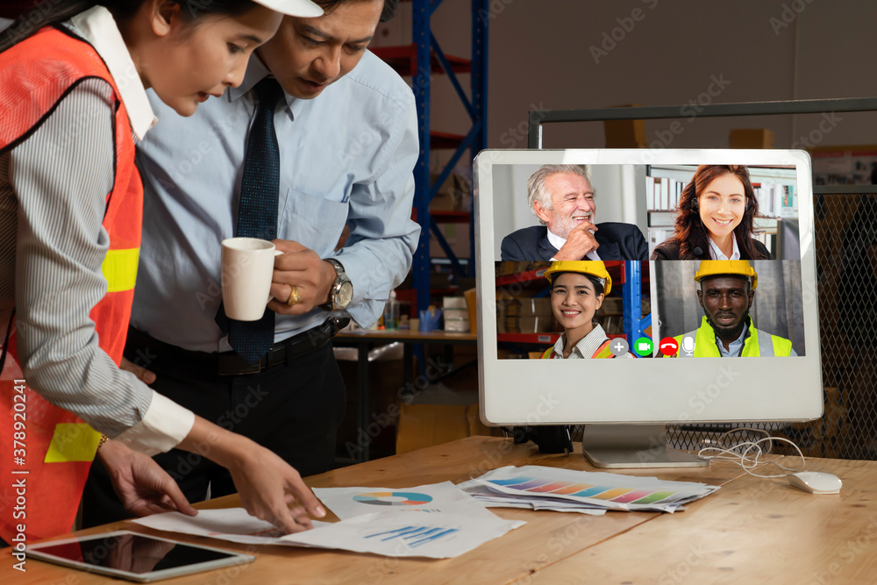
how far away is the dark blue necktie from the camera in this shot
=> 1.72 m
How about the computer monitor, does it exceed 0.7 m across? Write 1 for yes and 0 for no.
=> 0
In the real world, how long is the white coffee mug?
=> 0.10 m
